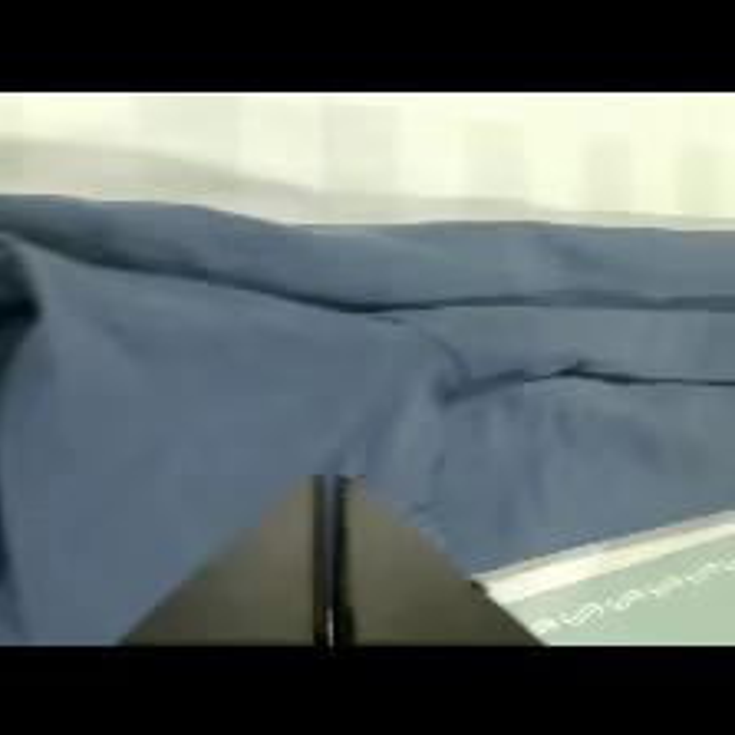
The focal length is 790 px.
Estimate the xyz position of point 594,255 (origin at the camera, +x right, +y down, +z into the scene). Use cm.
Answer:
(11.6, -5.7, 41.0)

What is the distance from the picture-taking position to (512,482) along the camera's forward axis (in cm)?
38.4

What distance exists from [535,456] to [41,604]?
9.24 inches

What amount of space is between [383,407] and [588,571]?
16.0 cm

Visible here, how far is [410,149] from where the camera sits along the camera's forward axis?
34.9 centimetres

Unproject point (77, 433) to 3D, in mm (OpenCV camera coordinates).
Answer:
(-99, 23, 268)

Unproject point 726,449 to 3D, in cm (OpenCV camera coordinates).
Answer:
(21.4, 4.9, 47.7)

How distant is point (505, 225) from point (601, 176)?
74mm

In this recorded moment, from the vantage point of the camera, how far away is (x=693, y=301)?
1.500ft

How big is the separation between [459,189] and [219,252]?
126mm

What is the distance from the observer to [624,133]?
1.393 ft

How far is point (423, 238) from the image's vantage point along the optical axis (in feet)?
1.153

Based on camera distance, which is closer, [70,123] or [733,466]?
[70,123]

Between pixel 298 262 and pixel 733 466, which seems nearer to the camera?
pixel 298 262

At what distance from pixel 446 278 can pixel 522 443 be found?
92 millimetres

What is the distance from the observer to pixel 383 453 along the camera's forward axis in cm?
34.2

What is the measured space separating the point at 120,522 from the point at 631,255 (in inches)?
11.59

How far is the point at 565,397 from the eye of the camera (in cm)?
40.3

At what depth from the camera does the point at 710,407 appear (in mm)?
468

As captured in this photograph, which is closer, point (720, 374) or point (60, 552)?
point (60, 552)

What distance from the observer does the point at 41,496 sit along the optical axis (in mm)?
264
